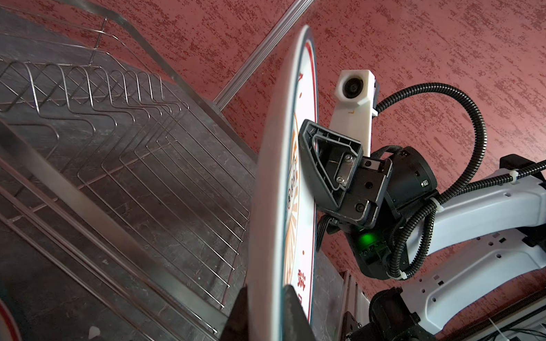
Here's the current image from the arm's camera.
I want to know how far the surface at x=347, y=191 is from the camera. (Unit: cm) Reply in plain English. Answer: 21.0 centimetres or so.
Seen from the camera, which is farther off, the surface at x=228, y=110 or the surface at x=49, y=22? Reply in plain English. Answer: The farther one is the surface at x=228, y=110.
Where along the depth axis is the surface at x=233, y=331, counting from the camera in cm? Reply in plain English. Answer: Roughly 7.1 centimetres from the viewpoint.
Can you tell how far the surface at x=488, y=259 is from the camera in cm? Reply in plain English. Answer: Its depth is about 35.6 centimetres.
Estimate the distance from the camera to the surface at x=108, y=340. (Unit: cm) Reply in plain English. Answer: It's about 19.4 centimetres away.
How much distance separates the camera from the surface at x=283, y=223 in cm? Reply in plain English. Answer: Its depth is about 7.5 centimetres.
